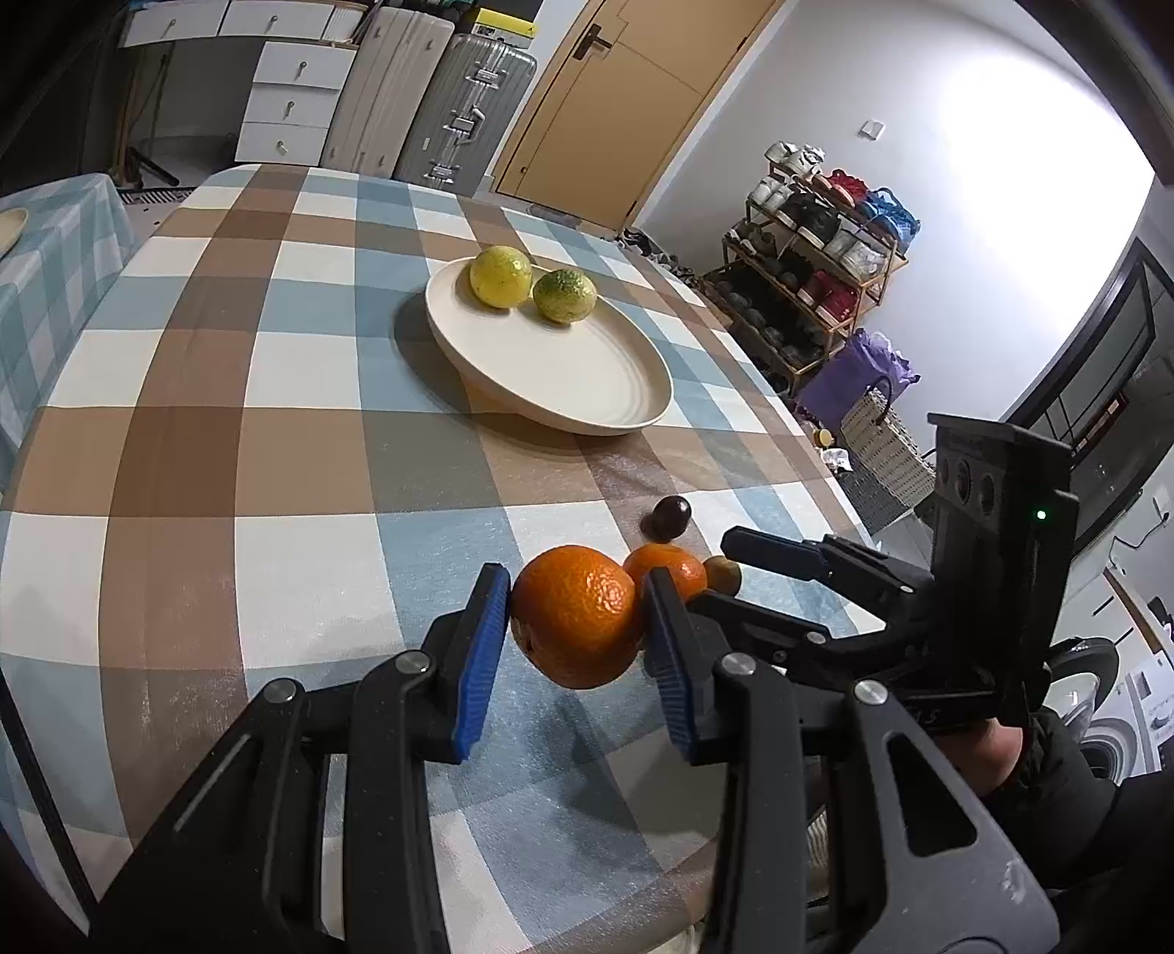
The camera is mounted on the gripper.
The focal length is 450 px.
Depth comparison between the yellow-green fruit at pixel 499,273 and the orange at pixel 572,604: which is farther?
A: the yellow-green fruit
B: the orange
A
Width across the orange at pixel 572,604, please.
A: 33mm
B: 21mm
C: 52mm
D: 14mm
A
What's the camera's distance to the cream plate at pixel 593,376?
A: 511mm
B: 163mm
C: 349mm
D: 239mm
C
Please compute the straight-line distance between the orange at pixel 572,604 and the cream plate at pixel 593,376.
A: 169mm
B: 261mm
B
